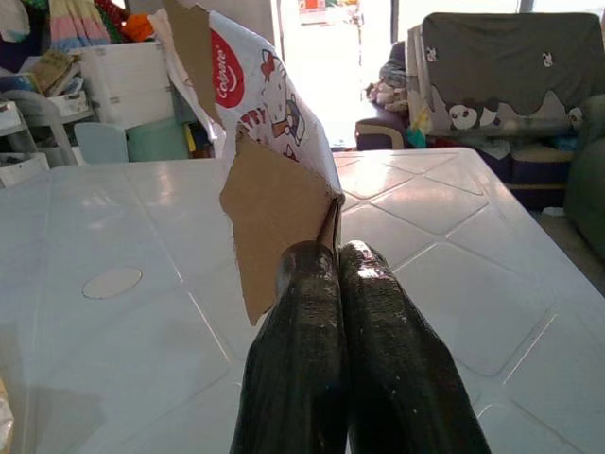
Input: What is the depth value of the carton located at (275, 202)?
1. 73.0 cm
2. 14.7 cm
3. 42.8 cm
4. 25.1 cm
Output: 2
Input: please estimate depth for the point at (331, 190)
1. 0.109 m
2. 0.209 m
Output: 1
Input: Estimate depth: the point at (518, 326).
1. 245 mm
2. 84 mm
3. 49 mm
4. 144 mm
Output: 1
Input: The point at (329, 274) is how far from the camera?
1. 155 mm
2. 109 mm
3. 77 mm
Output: 3
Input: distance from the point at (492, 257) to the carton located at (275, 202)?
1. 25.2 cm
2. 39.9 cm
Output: 1
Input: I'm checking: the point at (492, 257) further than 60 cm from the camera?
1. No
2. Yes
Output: 1
